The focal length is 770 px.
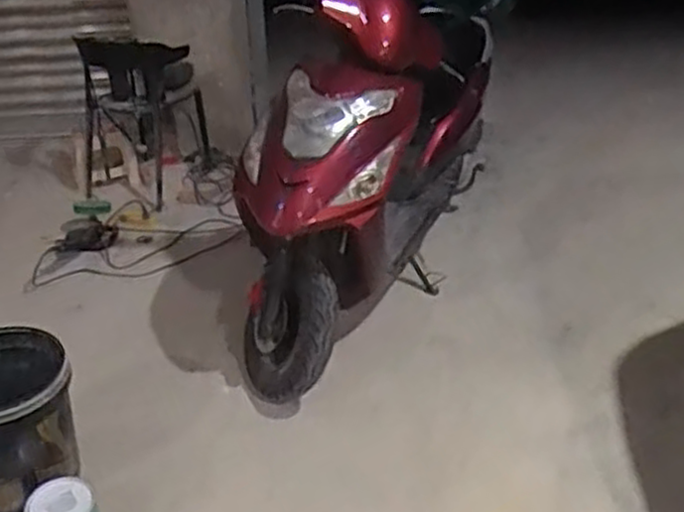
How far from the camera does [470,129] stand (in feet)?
8.550

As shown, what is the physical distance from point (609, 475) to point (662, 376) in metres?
0.367

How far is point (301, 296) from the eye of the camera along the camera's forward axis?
1.931 meters

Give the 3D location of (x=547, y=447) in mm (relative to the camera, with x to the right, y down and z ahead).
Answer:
(502, 468, 1964)

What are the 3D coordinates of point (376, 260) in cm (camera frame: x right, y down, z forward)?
(9.1, 1.0, 210.6)

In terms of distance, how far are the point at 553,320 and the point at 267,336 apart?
89.8cm

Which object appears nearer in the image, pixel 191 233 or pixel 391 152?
pixel 391 152

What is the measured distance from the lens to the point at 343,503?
5.989 feet

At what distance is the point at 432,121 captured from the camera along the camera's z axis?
7.964 ft

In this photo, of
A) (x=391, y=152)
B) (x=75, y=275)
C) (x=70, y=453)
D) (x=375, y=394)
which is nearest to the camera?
(x=70, y=453)

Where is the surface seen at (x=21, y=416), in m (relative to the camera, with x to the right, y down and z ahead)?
(-0.670, 0.334, 1.590)

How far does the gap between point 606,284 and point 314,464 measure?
113.9cm

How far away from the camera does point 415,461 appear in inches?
75.95

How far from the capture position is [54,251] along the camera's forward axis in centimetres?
255.0

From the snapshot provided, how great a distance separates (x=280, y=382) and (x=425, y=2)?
1527 mm

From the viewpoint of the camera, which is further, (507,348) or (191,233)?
(191,233)

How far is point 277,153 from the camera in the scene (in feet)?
6.348

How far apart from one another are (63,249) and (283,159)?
3.510 ft

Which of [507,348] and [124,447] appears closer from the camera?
[124,447]

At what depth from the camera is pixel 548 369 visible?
221.5 centimetres

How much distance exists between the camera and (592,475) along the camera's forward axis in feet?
6.182

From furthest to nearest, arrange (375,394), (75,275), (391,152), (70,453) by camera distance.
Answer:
(75,275), (375,394), (391,152), (70,453)

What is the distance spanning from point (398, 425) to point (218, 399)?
48.5 centimetres
